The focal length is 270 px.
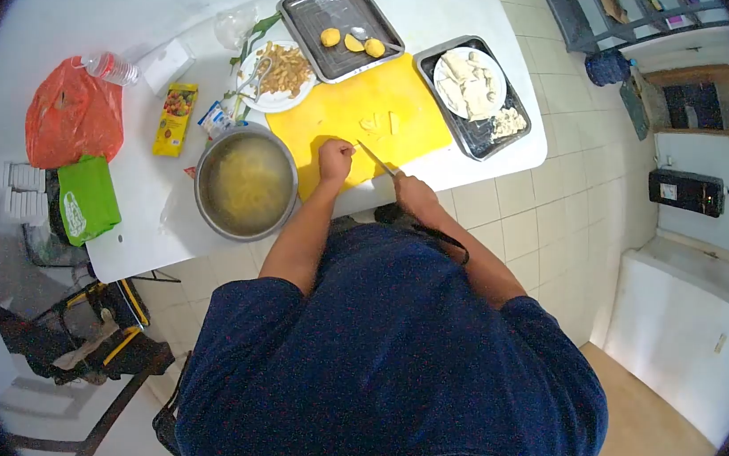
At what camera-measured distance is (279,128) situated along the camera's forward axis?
666 mm

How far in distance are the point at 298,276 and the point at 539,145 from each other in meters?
0.824

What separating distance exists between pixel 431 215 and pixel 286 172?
38.8 cm

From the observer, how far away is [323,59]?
2.067ft

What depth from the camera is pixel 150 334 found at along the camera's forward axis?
143.2 cm

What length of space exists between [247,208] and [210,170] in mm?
144

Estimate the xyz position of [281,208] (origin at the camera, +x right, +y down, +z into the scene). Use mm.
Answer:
(-221, -51, 700)

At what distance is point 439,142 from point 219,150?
23.35 inches

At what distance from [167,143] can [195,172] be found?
0.539 feet

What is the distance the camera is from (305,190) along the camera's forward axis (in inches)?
27.97

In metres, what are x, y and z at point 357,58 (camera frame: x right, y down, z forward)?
(-0.021, -0.467, 0.649)

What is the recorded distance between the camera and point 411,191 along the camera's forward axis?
58.4 centimetres

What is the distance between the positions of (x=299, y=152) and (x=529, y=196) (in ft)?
4.943

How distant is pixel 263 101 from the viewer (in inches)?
25.38

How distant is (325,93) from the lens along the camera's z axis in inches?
25.38

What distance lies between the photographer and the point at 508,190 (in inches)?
59.81

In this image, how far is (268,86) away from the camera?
2.069 feet

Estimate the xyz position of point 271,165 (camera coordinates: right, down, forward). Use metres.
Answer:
(-0.241, -0.163, 0.670)

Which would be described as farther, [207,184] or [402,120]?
[402,120]
